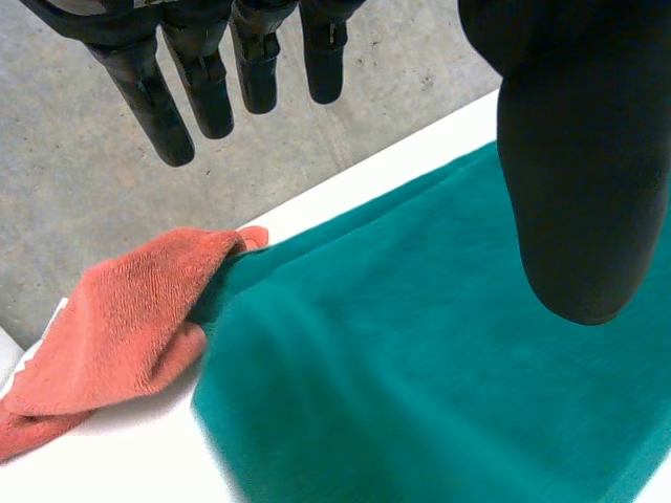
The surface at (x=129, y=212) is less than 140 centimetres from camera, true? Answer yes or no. Yes
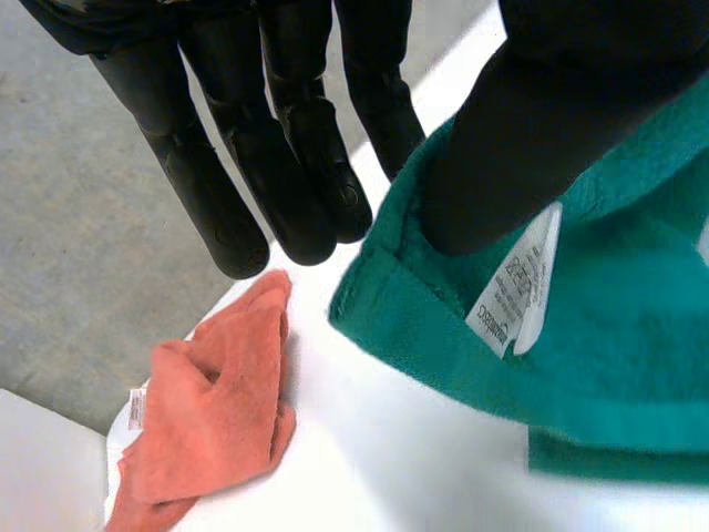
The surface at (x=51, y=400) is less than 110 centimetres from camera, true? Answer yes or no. Yes
